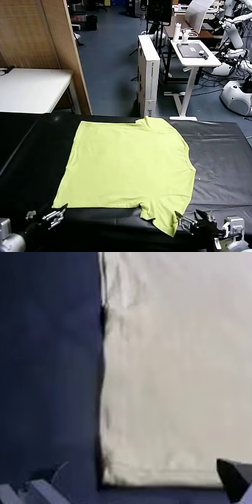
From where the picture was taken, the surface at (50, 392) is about 11.4 inches away.
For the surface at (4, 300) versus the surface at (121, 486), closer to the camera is the surface at (121, 486).
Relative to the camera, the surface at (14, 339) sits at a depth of 12.7 inches.
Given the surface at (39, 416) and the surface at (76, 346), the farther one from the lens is the surface at (76, 346).
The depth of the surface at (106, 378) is 12.2 inches.
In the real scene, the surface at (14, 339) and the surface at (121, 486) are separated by 6.0 inches, point to point.
